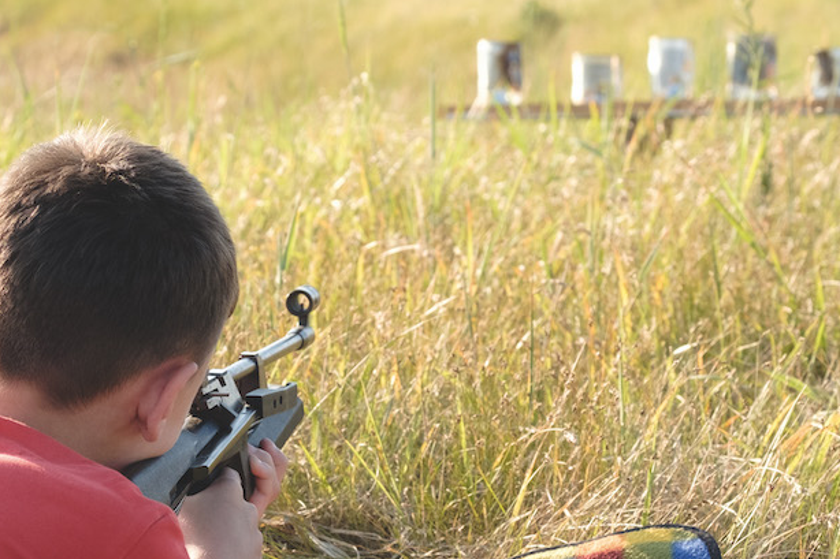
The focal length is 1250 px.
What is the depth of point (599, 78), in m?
5.066
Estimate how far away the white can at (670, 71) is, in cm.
555.9
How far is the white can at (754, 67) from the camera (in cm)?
473.4
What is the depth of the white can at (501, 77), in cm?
546.9
